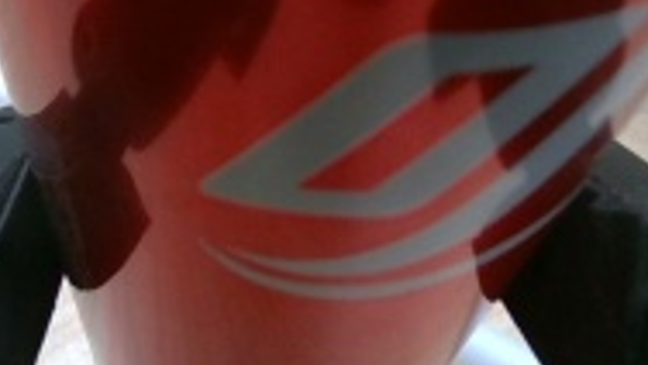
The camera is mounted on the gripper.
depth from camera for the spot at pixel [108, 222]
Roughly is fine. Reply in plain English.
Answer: I'd estimate 7 cm.
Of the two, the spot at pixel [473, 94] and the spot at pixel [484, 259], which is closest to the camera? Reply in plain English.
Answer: The spot at pixel [473, 94], I think.
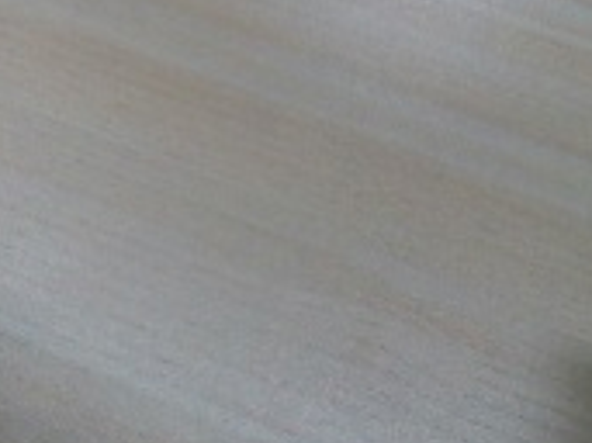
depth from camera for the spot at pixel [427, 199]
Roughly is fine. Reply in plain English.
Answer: I'd estimate 12 cm.
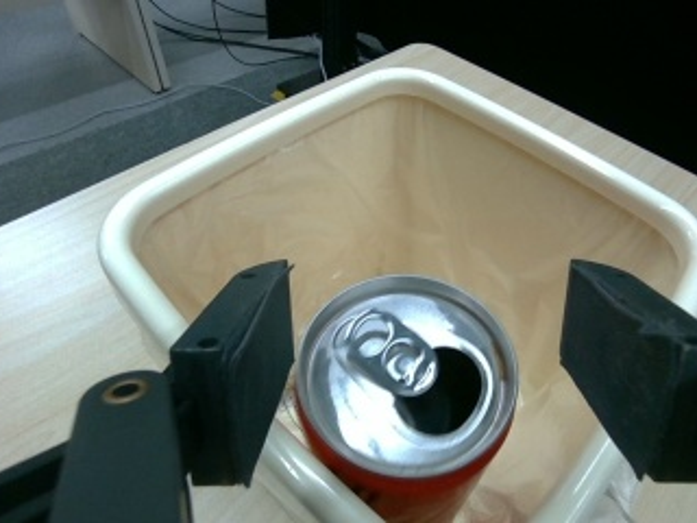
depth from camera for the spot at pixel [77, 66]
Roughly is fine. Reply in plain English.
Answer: I'd estimate 167 cm.
